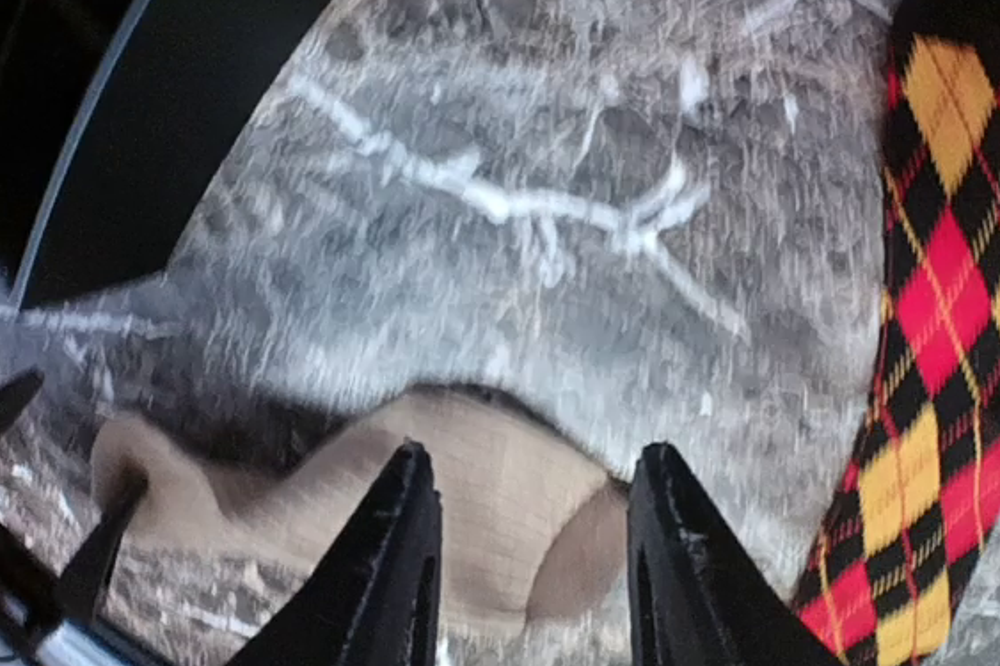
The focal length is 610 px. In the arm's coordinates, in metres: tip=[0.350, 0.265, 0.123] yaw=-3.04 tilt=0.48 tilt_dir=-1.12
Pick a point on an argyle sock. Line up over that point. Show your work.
Argyle sock: pixel (970, 388)
Spot straight below the gripper: (600, 301)
Gap right in the picture: about 0.127 m
Gap up in the picture: about -0.025 m
Picture right, in the arm's axes = (cos(yaw), sin(yaw)) = (cos(-3.04), sin(-3.04)) = (-0.995, -0.101)
Picture up, in the arm's axes = (-sin(yaw), cos(yaw)) = (0.101, -0.995)
Move = gap right * picture right + gap up * picture up = 0.127 * (-0.995, -0.101) + (-0.025) * (0.101, -0.995) = (-0.129, 0.012) m
Goal = tip + move = (0.350, 0.265) + (-0.129, 0.012) = (0.221, 0.277) m
Length of the move = sqrt((-0.129)^2 + 0.012^2) = 0.130 m
Lined up before moving (within 0.02 m)? 0.130 >= 0.02, so no
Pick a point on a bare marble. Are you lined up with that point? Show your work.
Bare marble: pixel (556, 166)
Spot straight below the gripper: (600, 301)
Gap right in the picture: about -0.015 m
Gap up in the picture: about 0.042 m
Picture right, in the arm's axes = (cos(yaw), sin(yaw)) = (cos(-3.04), sin(-3.04)) = (-0.995, -0.101)
Picture up, in the arm's axes = (-sin(yaw), cos(yaw)) = (0.101, -0.995)
Move = gap right * picture right + gap up * picture up = -0.015 * (-0.995, -0.101) + 0.042 * (0.101, -0.995) = (0.019, -0.040) m
Goal = tip + move = (0.350, 0.265) + (0.019, -0.040) = (0.369, 0.225) m
Length of the move = sqrt(0.019^2 + (-0.040)^2) = 0.044 m
Lined up (within 0.02 m)? 0.044 >= 0.02, so no
